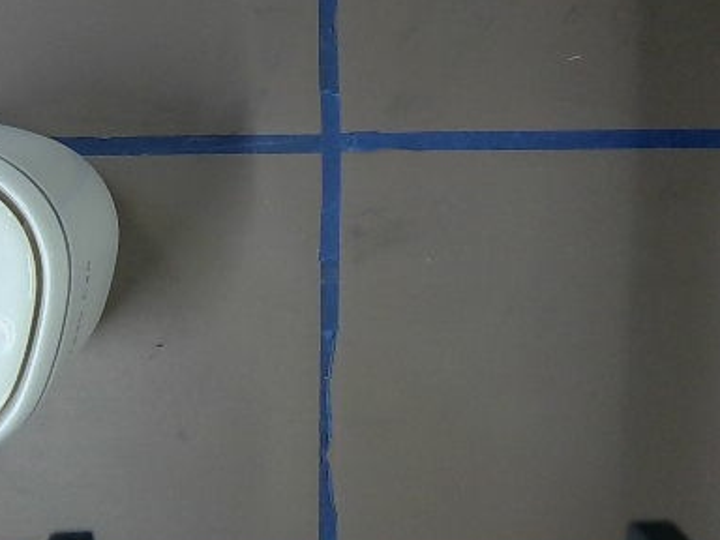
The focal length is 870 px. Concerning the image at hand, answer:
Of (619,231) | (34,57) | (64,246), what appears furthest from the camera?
(619,231)

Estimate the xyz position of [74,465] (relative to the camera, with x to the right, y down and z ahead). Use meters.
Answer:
(-0.161, 0.110, 0.484)

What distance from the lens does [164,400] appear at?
18.81 inches

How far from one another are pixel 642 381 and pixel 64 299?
1.029 feet

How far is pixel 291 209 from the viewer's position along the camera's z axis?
1.504 feet

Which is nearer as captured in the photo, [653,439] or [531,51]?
[531,51]

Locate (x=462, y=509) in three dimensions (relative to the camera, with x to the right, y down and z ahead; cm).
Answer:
(5.7, 13.4, 50.0)

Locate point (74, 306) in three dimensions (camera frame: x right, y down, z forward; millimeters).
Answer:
(-118, 15, 351)

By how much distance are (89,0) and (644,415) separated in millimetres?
371

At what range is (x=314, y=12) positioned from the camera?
43.7 cm

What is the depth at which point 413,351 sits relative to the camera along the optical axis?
1.570 ft

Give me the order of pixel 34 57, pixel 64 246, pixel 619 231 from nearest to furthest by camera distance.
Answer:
pixel 64 246 < pixel 34 57 < pixel 619 231

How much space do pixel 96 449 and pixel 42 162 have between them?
18.3 centimetres

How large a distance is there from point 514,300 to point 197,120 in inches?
7.66

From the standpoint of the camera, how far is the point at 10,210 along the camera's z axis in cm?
31.6

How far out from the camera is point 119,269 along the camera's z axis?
0.46m

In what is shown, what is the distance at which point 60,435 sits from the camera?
47.9 centimetres

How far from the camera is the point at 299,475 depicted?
49.1 centimetres

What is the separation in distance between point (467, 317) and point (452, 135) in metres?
0.10

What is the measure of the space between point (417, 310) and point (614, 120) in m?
0.14

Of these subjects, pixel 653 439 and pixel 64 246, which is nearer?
pixel 64 246

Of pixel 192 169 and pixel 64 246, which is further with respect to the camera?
pixel 192 169

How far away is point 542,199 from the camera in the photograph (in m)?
0.46
